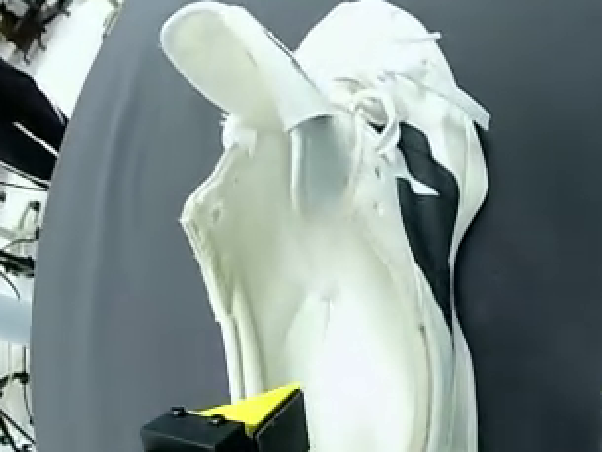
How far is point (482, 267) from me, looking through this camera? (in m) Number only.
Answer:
0.195
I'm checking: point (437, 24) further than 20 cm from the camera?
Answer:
yes
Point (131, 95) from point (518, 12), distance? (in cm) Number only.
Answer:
37.0
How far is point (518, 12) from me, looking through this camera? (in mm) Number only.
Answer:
238
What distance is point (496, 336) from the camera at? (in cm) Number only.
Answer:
18.1
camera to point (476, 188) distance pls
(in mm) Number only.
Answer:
198
